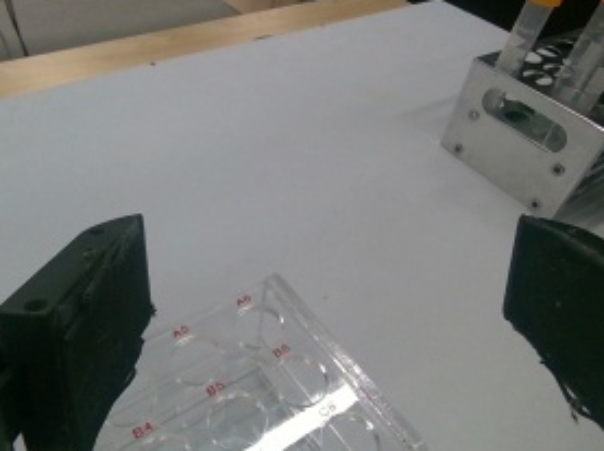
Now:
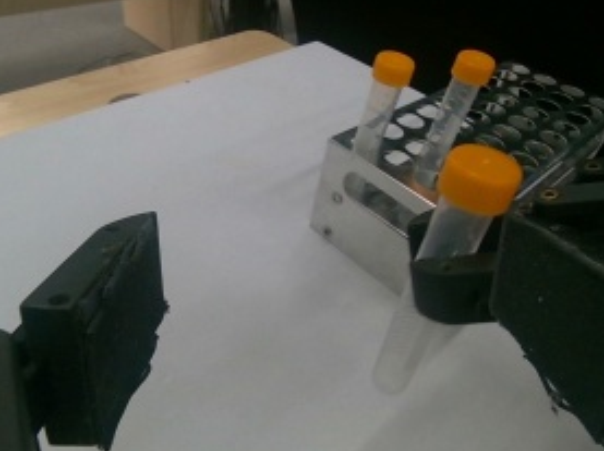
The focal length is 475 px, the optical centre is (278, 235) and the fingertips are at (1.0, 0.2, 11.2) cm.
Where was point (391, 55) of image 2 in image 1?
out of view
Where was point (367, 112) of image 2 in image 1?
[512, 36]
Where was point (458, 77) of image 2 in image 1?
out of view
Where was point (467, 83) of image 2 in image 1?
out of view
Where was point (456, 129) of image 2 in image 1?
[596, 57]
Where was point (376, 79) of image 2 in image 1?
out of view
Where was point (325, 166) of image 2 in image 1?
[466, 85]
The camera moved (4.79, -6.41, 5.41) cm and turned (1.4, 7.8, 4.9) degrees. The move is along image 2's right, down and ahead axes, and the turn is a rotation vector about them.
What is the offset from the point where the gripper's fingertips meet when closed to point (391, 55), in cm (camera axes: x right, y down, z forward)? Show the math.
Match in image 1: out of view, so can't triangulate
Depth by eye ≈ 25.2 cm
Right of the camera = (x - centre x) * depth / focal length = (391 - 278) * 25.2 / 475 = 6.0 cm
Down from the camera = (y - centre y) * depth / focal length = (55 - 235) * 25.2 / 475 = -9.5 cm
Offset = (right, down, depth) - fingertips = (6.0, -9.5, 25.2) - (1.0, 0.2, 11.2) = (5.0, -9.7, 14.0) cm
Between the fingers? no
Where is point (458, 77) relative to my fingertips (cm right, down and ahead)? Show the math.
Match in image 1: out of view, so can't triangulate
Depth by eye ≈ 26.3 cm
Right of the camera = (x - centre x) * depth / focal length = (458 - 278) * 26.3 / 475 = 10.0 cm
Down from the camera = (y - centre y) * depth / focal length = (77 - 235) * 26.3 / 475 = -8.7 cm
Offset = (right, down, depth) - fingertips = (10.0, -8.7, 26.3) - (1.0, 0.2, 11.2) = (9.0, -8.9, 15.1) cm
Between the fingers? no
